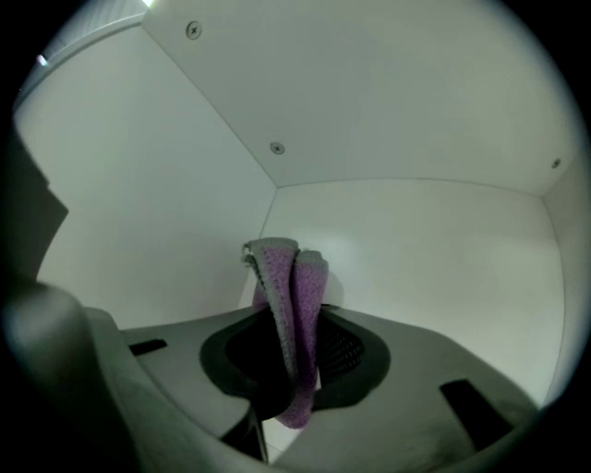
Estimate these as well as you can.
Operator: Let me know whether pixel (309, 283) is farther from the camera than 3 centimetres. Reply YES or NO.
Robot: YES.
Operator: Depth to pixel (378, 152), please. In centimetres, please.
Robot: About 10.6 centimetres.
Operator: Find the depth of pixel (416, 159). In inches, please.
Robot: About 3.7 inches.
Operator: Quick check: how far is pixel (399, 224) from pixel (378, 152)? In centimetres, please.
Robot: About 6.8 centimetres.
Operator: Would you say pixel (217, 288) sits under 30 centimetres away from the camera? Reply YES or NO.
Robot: YES.
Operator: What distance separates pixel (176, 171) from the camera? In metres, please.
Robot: About 0.082 metres.
